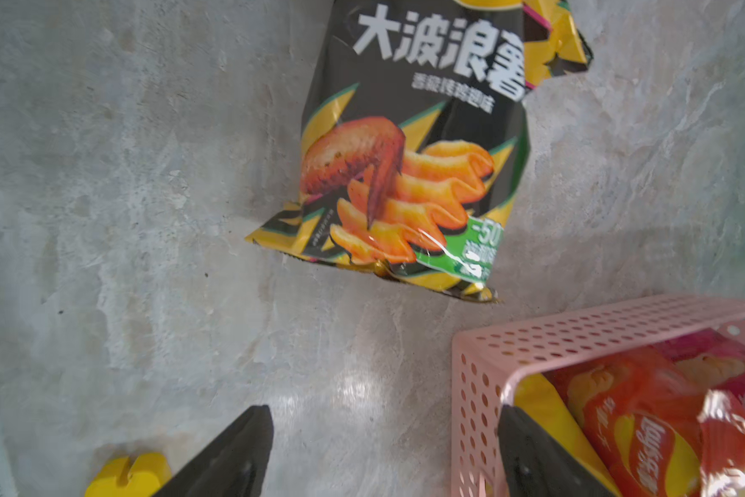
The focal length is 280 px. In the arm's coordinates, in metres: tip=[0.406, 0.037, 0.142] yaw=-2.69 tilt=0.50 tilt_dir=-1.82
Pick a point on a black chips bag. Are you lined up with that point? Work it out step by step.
Black chips bag: at (409, 164)
Where the gripper would land: (329, 308)
Offset right in the image: about 0.029 m
Offset up in the image: about 0.087 m
Image right, in the arm's axes = (cos(yaw), sin(yaw)) = (cos(-2.69), sin(-2.69)) = (-0.900, -0.436)
Image up, in the arm's axes = (-sin(yaw), cos(yaw)) = (0.436, -0.900)
Move = offset right * image right + offset up * image up = 0.029 * (-0.900, -0.436) + 0.087 * (0.436, -0.900) = (0.012, -0.091) m
New position = tip + move = (0.406, 0.037) + (0.012, -0.091) = (0.418, -0.054) m
Length of the move = sqrt(0.012^2 + (-0.091)^2) = 0.092 m
Lined up (within 0.02 m)? 0.092 >= 0.02, so no
